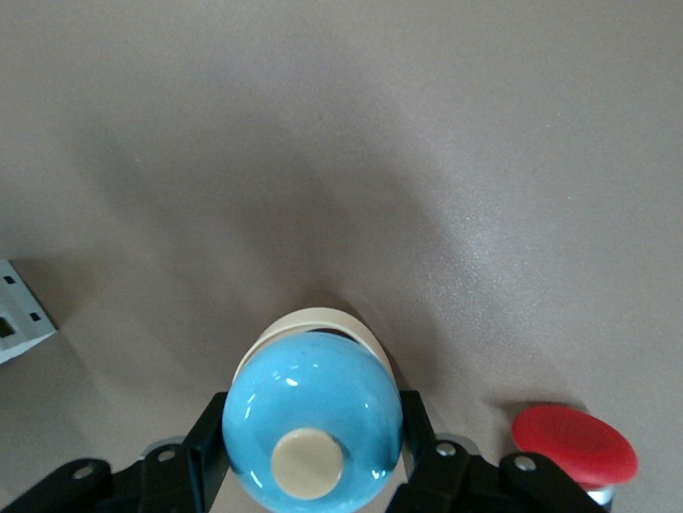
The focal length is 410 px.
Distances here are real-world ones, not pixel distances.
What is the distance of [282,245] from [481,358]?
86 millimetres

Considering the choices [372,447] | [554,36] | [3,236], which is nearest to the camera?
[372,447]

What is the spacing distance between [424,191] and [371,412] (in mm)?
77

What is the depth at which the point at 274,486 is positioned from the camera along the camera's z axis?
4.60 inches

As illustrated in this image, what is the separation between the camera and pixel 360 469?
0.118 metres

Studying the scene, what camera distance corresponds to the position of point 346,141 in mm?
148

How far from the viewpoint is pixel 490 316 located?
0.153 metres

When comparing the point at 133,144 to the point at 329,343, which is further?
the point at 133,144

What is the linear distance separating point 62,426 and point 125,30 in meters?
0.159

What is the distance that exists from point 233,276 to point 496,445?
4.75 inches

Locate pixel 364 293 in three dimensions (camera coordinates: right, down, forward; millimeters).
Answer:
(8, 13, 155)

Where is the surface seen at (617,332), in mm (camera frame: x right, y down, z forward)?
(101, 27, 151)

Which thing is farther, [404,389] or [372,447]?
[404,389]

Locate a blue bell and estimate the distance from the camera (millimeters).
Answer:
(321, 401), 117 millimeters

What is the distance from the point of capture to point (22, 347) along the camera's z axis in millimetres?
156

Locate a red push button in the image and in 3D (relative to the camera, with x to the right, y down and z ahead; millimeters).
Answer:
[575,447], at (72, 59, 128)

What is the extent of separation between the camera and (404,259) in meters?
0.152

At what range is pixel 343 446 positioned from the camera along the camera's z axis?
116 millimetres

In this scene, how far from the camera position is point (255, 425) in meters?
0.119
